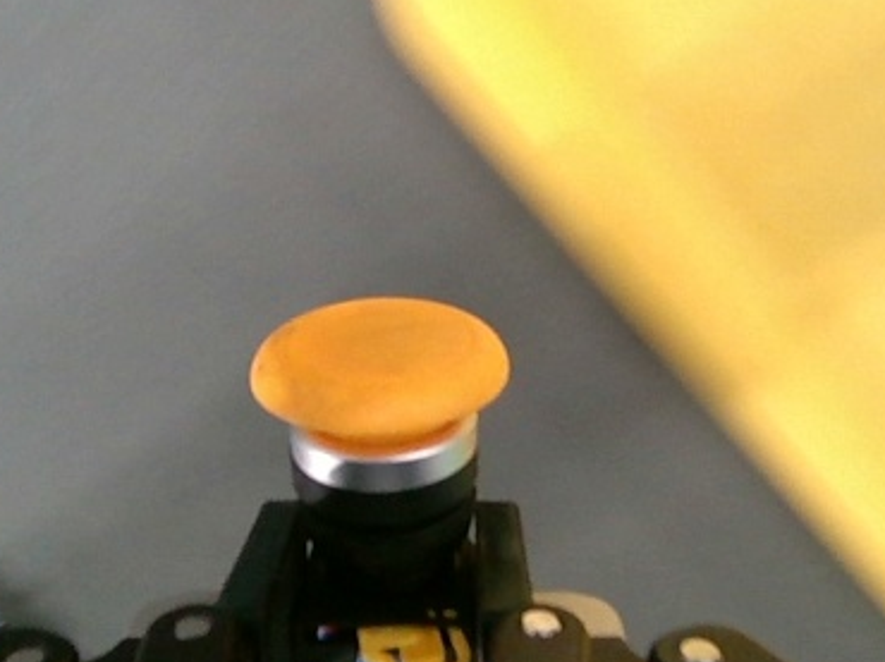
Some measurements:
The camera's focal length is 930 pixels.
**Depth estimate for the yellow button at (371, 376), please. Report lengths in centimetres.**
13.1 centimetres

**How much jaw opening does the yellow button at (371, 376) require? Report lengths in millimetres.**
37 millimetres

